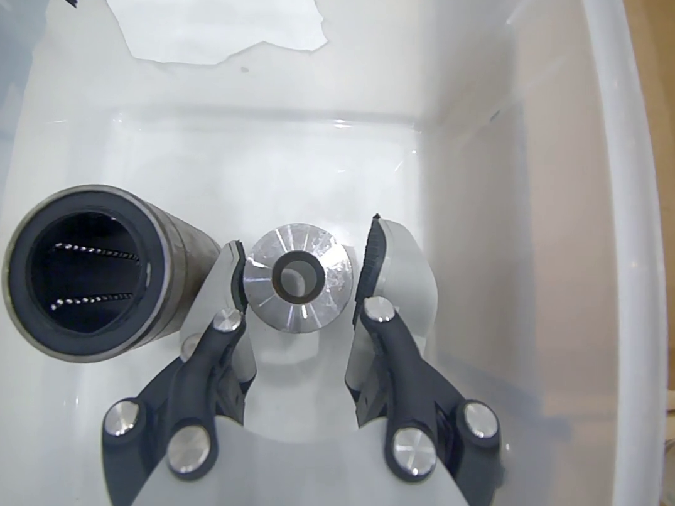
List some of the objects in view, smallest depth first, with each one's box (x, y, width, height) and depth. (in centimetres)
silver metal cylinder: [3, 185, 217, 177], 9.8 cm
silver metal cylinder: [244, 223, 109, 110], 10.6 cm

